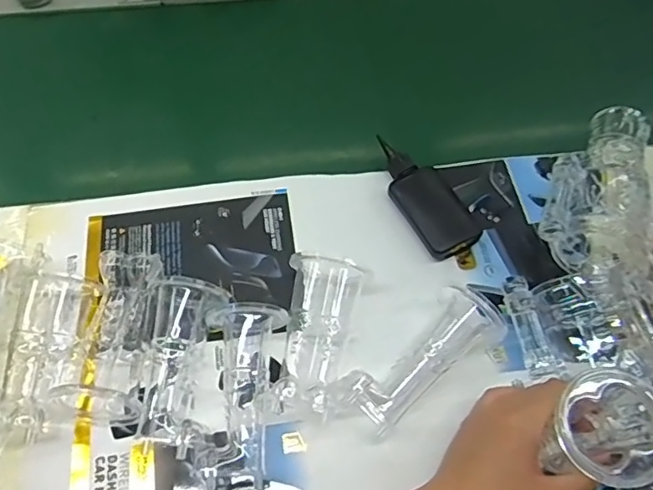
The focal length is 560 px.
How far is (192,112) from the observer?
3.282 feet

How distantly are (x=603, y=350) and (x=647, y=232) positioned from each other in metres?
0.137

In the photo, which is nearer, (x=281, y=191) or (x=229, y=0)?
(x=281, y=191)

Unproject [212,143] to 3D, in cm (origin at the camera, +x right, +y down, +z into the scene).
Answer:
(-21.5, -19.2, 104.0)

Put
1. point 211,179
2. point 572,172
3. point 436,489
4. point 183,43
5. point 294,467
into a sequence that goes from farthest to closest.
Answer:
point 211,179 > point 183,43 > point 572,172 > point 294,467 > point 436,489

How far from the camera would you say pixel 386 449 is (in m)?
0.452

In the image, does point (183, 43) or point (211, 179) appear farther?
point (211, 179)

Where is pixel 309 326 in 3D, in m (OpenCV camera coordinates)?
(-0.014, 0.068, 0.465)

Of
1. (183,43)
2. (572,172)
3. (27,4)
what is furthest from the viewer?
(183,43)

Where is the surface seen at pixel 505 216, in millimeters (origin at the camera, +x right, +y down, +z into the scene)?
(178, -29, 564)

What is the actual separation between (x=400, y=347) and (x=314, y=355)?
0.074 metres

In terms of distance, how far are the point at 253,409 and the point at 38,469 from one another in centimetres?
17.2

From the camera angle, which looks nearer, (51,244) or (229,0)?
(51,244)

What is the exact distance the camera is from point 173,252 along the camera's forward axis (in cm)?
52.7

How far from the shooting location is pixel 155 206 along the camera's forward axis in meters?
0.550

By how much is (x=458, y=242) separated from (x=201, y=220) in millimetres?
247

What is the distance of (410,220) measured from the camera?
541 millimetres

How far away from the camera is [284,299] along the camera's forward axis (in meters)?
0.507

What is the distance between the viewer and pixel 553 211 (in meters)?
0.526

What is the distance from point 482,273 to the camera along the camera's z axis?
1.725 feet

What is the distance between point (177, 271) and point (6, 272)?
14.4 centimetres

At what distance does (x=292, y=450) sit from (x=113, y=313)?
193mm

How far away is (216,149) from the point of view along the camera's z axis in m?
1.046
